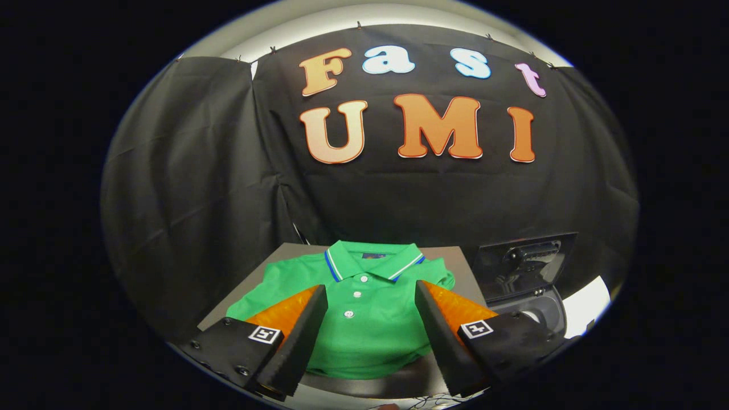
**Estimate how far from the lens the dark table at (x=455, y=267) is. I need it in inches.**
11.3

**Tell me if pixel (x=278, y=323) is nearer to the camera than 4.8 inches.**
yes

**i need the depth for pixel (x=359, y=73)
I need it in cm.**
63.8

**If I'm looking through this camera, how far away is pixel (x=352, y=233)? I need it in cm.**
103.5

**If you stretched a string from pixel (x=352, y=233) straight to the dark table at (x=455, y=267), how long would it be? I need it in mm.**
787

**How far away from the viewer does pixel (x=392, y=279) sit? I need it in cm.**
24.0

